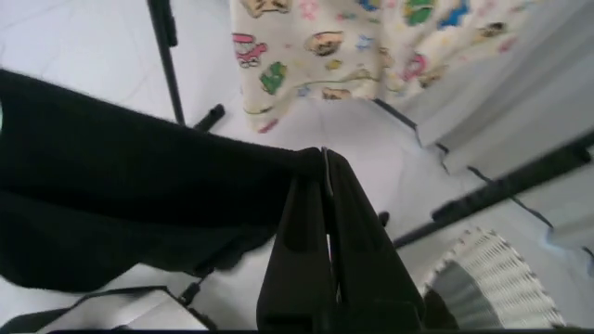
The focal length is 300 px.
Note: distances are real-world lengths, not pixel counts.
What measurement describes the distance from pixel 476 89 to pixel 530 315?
70.3 centimetres

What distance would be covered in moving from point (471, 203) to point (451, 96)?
0.729 m

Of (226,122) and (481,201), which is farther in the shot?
(226,122)

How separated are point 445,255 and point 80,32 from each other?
146.1 centimetres

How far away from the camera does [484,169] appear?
1208 mm

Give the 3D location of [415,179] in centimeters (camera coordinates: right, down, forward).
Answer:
(47.5, 5.0, 118.7)

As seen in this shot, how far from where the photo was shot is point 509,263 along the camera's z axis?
24.85 inches

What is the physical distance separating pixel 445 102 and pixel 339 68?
0.874 m

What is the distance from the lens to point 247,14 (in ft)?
1.014

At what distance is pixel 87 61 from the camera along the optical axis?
1.121 m

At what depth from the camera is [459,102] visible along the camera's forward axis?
1072mm

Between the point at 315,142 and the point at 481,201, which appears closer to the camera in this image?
the point at 481,201

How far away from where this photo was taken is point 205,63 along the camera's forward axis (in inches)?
48.63

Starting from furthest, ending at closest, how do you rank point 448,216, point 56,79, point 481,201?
point 56,79, point 448,216, point 481,201

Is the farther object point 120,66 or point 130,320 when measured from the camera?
point 120,66

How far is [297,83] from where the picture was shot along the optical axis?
43.5 cm

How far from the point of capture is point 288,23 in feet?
1.111

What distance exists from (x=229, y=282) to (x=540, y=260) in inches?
46.07

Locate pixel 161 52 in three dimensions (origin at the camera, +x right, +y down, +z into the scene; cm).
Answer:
(-29.9, -25.5, 66.6)

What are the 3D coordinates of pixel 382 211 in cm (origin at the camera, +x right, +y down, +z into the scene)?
(31.7, 16.3, 108.9)

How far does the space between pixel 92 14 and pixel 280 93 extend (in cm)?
124.9

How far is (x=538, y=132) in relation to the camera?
976 mm

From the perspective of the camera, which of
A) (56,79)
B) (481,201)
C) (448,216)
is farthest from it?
(56,79)
